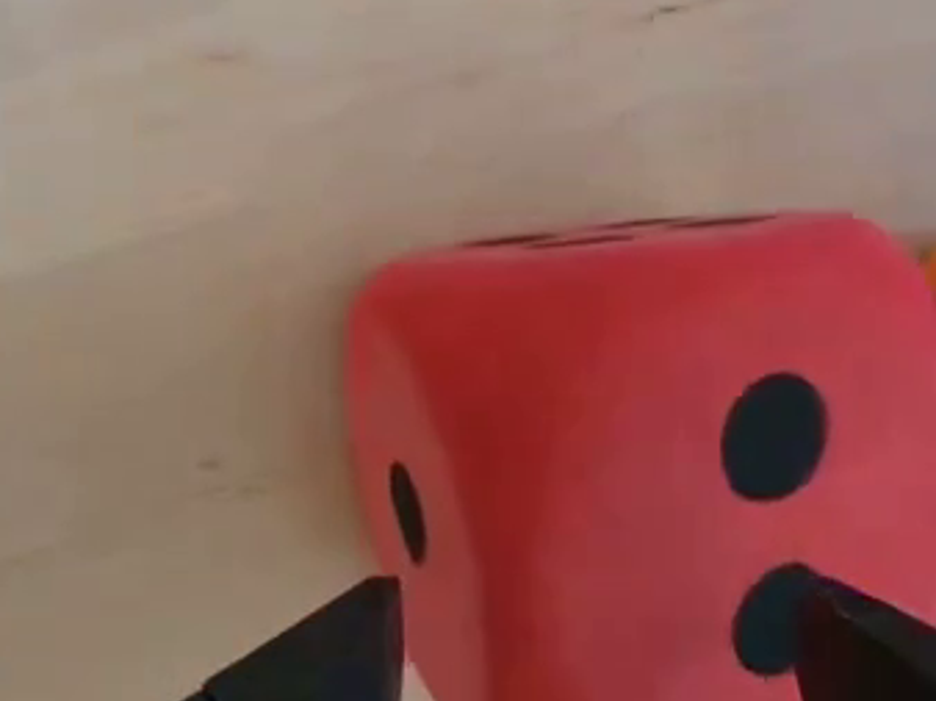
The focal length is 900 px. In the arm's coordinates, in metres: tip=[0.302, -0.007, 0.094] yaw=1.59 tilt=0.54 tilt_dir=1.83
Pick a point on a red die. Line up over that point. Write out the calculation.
Red die: at (652, 508)
Where the gripper would land: (521, 576)
Offset right in the picture ≈ 0.017 m
Offset up in the picture ≈ 0.009 m
Picture right, in the arm's axes = (cos(yaw), sin(yaw)) = (cos(1.59), sin(1.59)) = (-0.019, 1.000)
Picture up, in the arm's axes = (-sin(yaw), cos(yaw)) = (-1.000, -0.019)
Move = offset right × picture right + offset up × picture up = 0.017 × (-0.019, 1.000) + 0.009 × (-1.000, -0.019) = (-0.009, 0.017) m
Goal = tip + move = (0.302, -0.007) + (-0.009, 0.017) = (0.293, 0.010) m
Length of the move = √((-0.009)² + 0.017²) = 0.019 m
Lined up already (within 0.02 m)? 0.019 < 0.02, so yes
